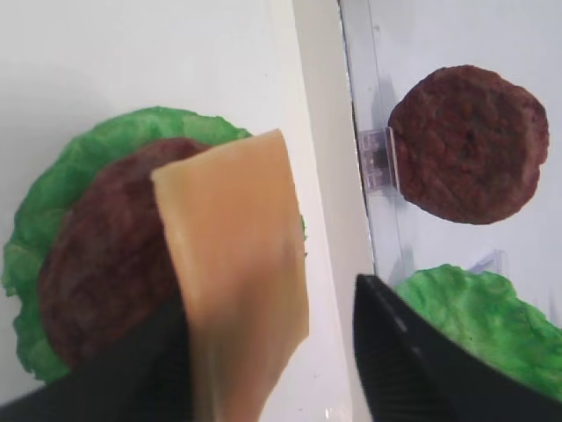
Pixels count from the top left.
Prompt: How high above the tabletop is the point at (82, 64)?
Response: 0 cm.

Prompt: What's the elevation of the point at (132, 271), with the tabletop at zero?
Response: 5 cm.

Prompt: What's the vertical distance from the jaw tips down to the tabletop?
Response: 8 cm.

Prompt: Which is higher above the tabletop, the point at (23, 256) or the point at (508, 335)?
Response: The point at (508, 335).

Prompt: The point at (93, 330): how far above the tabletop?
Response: 4 cm.

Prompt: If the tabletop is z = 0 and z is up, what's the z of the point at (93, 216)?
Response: 4 cm.

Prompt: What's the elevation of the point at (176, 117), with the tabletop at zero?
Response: 3 cm.

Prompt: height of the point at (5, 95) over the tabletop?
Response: 0 cm.

